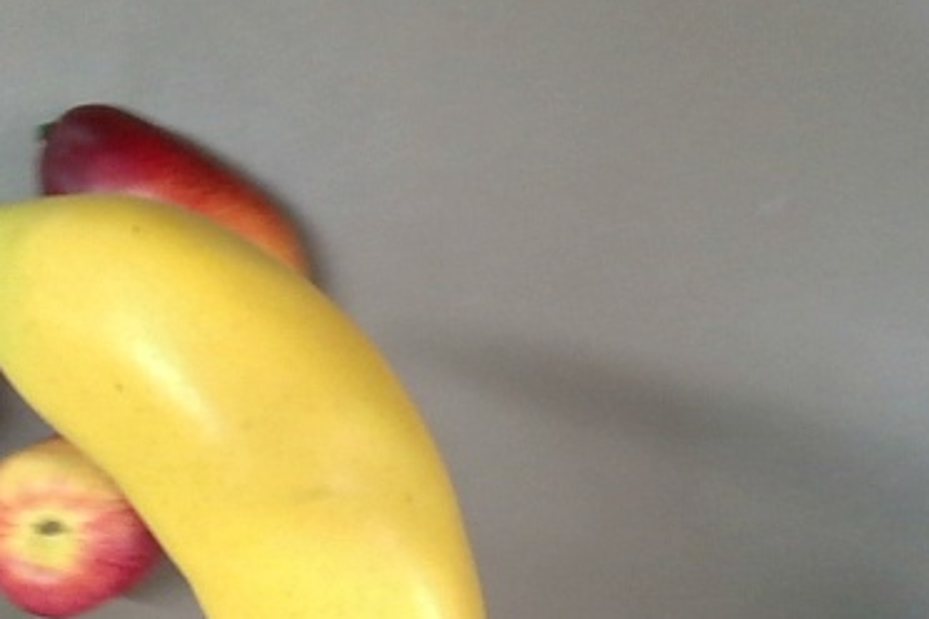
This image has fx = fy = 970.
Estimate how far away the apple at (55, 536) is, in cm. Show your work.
Physical span ≈ 6.6 cm
Opposite edges: (1, 463), (104, 601)
Span in the image = √((104 − 1)² + (601 − 463)²) = 172 px
Depth = focal length × physical span ÷ span in the image = 970 × 6.6 ÷ 172 = 37.2 cm
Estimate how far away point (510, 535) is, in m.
0.43
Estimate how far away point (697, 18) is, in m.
0.40
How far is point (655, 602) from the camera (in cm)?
42.7
